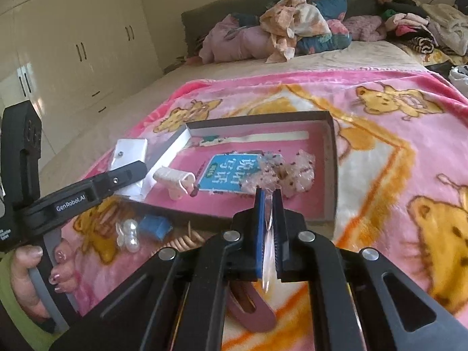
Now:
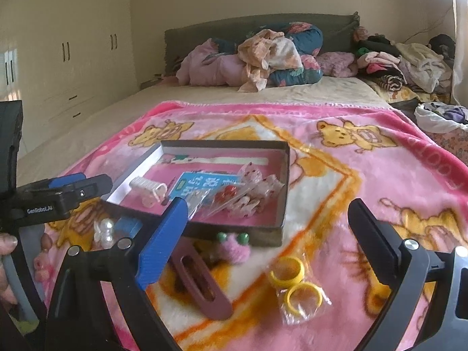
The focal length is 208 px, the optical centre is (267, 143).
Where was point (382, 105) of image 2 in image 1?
[418, 67]
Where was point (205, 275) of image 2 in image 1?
[243, 283]
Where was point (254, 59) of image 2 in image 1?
[279, 29]
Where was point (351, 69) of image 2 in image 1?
[380, 33]
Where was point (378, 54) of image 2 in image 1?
[405, 15]
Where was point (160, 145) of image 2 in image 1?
[186, 128]
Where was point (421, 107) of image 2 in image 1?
[455, 70]
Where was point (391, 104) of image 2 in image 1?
[426, 67]
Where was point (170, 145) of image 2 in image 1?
[197, 127]
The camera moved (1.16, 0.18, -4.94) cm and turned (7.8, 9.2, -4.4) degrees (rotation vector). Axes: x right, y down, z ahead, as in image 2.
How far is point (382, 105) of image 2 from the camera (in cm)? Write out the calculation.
Same point in image 1: (418, 67)
Lens distortion: too large to triangulate
Depth by eye ≈ 80.4 cm
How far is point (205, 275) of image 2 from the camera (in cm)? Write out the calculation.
Same point in image 1: (243, 283)
Lens distortion: too large to triangulate
Depth by eye ≈ 17.7 cm
